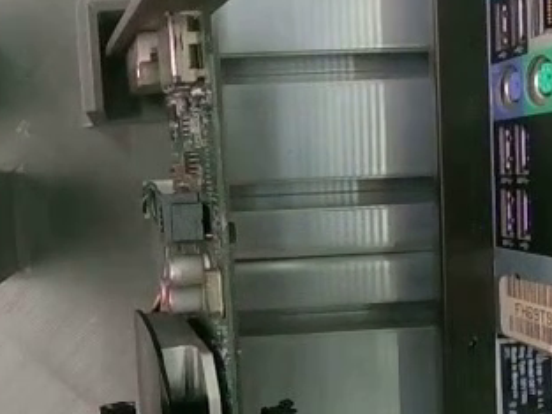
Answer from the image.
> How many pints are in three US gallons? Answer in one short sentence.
There are 24 US pints in three US gallons.
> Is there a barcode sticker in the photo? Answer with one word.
Yes
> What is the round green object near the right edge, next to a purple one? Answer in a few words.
A round connector port
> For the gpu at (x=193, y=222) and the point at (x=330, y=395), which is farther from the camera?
the point at (x=330, y=395)
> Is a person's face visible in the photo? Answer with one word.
No
